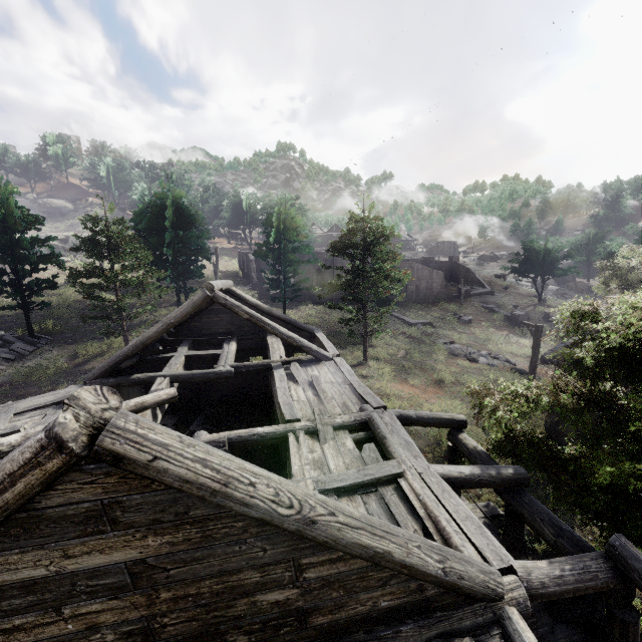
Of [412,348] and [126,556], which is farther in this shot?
[412,348]

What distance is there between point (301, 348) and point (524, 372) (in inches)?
745

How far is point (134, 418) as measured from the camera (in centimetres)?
286

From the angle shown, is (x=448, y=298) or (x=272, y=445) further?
(x=448, y=298)

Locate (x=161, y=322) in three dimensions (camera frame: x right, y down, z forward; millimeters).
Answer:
(-5623, 53, 11281)

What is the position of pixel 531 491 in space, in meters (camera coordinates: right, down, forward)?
(8.25, 6.67, 12.60)

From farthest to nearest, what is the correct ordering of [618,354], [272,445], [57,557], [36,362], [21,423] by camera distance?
[36,362]
[272,445]
[21,423]
[618,354]
[57,557]

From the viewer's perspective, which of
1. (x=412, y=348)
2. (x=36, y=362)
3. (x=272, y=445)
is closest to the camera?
(x=272, y=445)

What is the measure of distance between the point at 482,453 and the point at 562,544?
2.46 m

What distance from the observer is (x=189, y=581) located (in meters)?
3.14

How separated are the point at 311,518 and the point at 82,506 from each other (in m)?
2.04

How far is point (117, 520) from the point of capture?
2.83 metres

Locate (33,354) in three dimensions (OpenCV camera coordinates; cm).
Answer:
(-1911, 223, 2134)

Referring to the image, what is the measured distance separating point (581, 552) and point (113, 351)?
81.2ft

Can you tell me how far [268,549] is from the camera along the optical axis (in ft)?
10.7

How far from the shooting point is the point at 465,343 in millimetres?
30469

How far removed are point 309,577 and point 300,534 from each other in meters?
0.65

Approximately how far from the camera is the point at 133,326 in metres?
26.8

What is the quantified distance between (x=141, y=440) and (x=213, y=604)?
1990mm

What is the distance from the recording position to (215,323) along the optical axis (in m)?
16.3

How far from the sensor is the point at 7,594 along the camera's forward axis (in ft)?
9.16

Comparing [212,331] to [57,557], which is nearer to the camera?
[57,557]

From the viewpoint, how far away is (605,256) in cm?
4031
